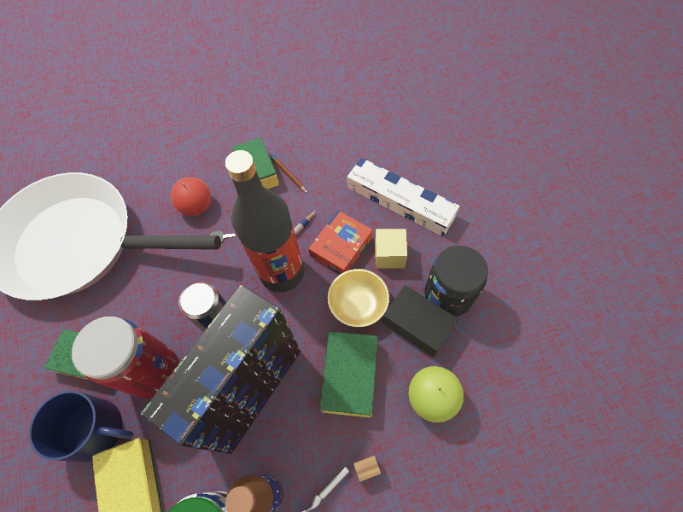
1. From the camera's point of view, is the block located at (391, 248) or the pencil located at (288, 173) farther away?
The pencil
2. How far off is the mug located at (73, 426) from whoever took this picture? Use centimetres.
68.1 cm
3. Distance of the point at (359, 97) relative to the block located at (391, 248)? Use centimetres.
36.8 cm
